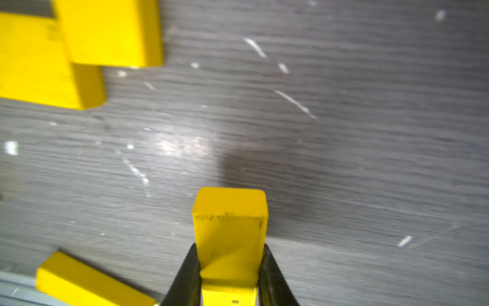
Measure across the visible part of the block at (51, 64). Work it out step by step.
Actual size ≈ 3.1 cm
Edge pixels: (47, 104), (56, 21)
Apparent size = √((56 − 47)² + (104 − 21)²) = 83 px
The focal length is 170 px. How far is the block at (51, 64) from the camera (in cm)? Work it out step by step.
Distance from the camera = focal length × actual size ÷ apparent size = 170 × 3.1 ÷ 83 = 6.3 cm
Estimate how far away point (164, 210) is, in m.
0.105
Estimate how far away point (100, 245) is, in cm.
12.9
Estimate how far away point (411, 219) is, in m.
0.087
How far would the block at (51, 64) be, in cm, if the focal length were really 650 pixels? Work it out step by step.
Distance from the camera = focal length × actual size ÷ apparent size = 650 × 3.1 ÷ 83 = 24.3 cm
